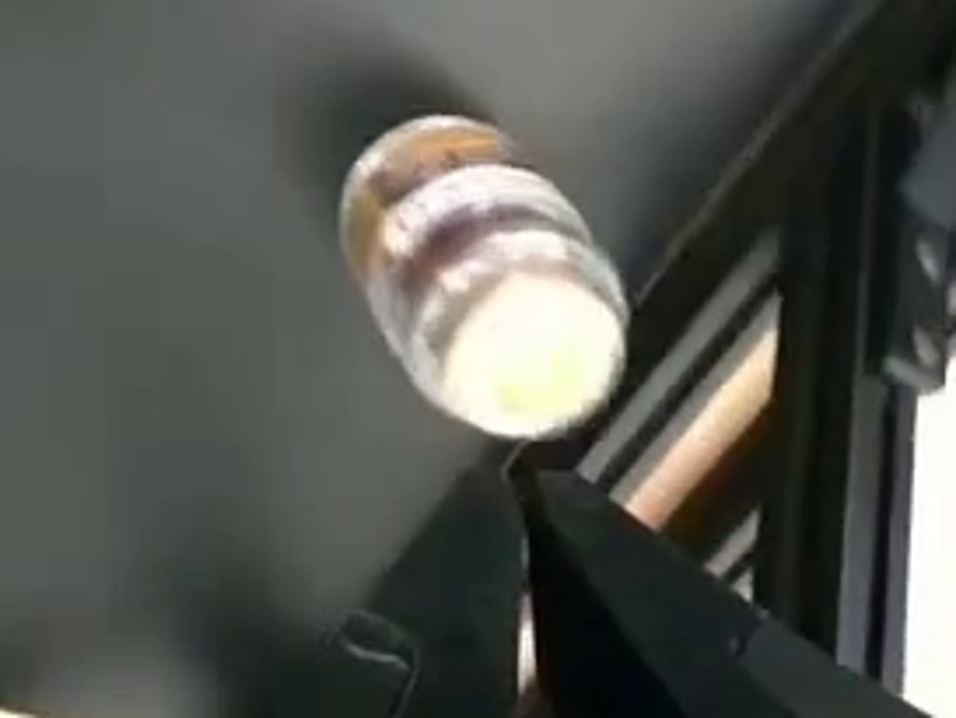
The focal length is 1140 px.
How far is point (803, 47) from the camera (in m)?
0.246
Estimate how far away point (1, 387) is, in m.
0.244
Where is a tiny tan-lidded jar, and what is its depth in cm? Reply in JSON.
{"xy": [478, 292], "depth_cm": 18.8}
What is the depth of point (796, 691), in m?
0.065
